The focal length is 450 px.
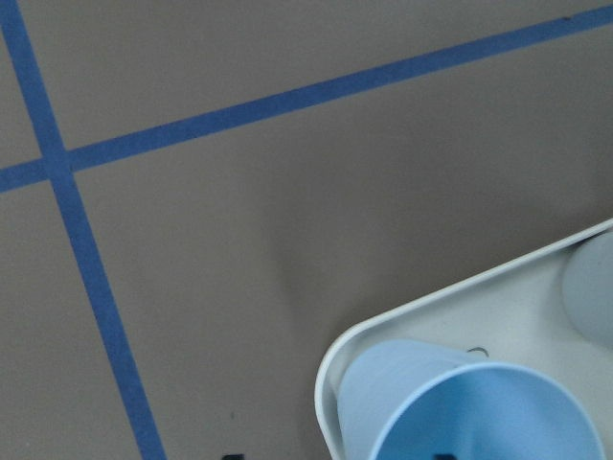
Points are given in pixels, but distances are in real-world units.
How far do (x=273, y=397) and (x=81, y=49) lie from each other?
0.592 ft

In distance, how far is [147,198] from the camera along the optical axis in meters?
0.20

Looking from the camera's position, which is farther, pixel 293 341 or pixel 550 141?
pixel 550 141

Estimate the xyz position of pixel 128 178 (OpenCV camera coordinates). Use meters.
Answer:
(-0.080, -0.024, 0.200)

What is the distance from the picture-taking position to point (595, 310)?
199mm

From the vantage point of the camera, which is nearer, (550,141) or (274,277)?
(274,277)

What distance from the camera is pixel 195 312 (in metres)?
0.20

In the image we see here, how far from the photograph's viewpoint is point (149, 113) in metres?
0.20

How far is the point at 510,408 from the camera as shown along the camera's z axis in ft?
0.61

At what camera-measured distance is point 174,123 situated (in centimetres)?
20.4

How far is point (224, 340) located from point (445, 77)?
0.17 meters

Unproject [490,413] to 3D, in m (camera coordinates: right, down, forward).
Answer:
(0.080, 0.078, 0.193)

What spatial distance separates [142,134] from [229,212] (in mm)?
52

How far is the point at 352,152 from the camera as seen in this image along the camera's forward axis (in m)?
0.22

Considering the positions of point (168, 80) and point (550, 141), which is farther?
point (550, 141)

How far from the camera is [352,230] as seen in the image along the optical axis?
0.705 feet

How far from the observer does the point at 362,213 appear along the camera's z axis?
0.22m

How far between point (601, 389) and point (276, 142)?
0.685ft

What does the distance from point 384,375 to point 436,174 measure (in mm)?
101

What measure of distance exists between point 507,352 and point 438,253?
0.199ft

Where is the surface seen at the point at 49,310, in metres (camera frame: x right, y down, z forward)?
(-0.112, 0.034, 0.194)
